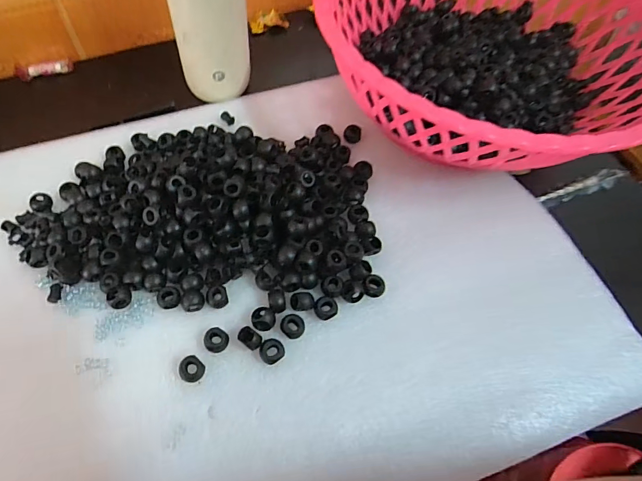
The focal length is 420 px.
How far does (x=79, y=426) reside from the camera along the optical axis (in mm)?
264

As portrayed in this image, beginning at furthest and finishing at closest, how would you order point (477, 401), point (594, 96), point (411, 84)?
point (594, 96)
point (411, 84)
point (477, 401)

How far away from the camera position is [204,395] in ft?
0.937

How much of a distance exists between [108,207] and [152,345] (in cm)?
12.1

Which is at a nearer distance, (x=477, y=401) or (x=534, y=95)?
(x=477, y=401)

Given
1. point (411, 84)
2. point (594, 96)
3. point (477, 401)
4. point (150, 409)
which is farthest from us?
point (594, 96)

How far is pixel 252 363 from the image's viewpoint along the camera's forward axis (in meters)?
0.300

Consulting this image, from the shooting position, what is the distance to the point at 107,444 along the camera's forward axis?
261 millimetres

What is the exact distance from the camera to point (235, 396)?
28.9 cm

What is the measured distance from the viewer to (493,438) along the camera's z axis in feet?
0.973

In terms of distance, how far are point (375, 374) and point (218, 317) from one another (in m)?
0.122

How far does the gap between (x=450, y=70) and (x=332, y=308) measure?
0.246 metres

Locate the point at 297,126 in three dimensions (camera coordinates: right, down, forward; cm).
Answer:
(-2.6, -11.5, 41.4)

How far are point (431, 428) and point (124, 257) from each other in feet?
0.835

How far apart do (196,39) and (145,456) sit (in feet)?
1.100

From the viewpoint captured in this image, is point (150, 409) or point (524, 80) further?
point (524, 80)

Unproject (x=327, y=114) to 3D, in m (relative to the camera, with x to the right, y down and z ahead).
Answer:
(0.005, -0.127, 0.416)

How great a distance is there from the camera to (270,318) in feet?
0.999

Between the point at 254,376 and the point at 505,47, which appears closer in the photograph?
the point at 254,376

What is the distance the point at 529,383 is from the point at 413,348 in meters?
0.083

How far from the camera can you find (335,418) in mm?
291

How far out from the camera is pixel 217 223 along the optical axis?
32.4 cm

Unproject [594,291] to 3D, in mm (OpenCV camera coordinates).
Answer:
(207, 39, 348)
